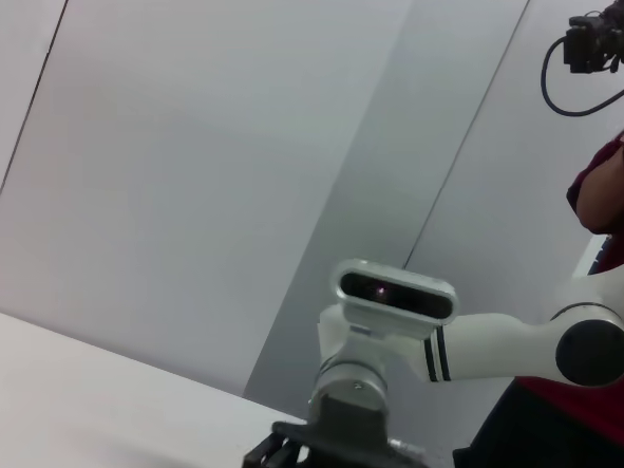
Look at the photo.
Q1. Please report the distance between the lens and the spot at (514, 22).
A1. Close to 137.2 cm.

Q2. distance from camera to the spot at (166, 168)?
A2. Estimated at 83.2 cm.

Q3. i need the depth for the spot at (175, 364)
A3. Approximately 89.5 cm.

